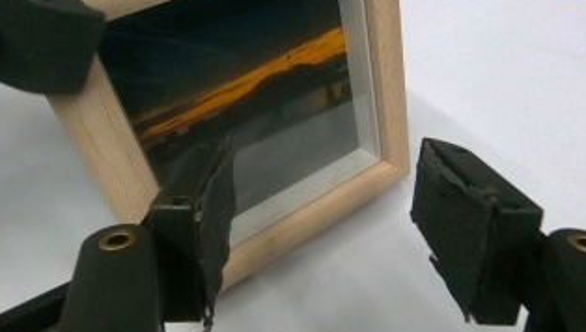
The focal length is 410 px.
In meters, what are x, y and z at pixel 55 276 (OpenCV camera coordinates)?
(-0.100, 0.047, 0.169)

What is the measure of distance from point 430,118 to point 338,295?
4.51 inches

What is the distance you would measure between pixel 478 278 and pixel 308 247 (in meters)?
0.112

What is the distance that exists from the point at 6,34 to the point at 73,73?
0.017 meters

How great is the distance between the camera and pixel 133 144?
3.89 inches

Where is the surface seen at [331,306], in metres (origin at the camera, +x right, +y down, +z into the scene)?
(0.015, 0.056, 0.164)

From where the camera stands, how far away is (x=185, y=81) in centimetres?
11.4

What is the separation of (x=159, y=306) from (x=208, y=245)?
2.1cm

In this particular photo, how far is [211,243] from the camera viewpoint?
8.0 centimetres

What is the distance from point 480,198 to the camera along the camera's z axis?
71 millimetres

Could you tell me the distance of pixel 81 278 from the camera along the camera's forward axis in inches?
2.38

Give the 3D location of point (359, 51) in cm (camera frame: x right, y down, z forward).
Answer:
(2.5, -4.3, 15.2)

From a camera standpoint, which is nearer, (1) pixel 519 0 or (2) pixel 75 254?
(2) pixel 75 254

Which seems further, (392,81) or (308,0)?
(392,81)

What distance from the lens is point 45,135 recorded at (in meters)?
0.214

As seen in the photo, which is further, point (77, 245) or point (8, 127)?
point (8, 127)

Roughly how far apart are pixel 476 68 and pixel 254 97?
17.8 cm

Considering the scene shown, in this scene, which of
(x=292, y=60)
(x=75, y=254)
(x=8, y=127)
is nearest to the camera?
(x=292, y=60)

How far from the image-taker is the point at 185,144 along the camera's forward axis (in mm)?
117

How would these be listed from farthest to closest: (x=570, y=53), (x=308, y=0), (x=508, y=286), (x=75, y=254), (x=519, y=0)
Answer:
(x=519, y=0) → (x=570, y=53) → (x=75, y=254) → (x=308, y=0) → (x=508, y=286)

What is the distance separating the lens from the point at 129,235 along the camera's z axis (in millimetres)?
69

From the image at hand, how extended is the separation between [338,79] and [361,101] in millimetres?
16

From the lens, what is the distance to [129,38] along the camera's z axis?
90mm
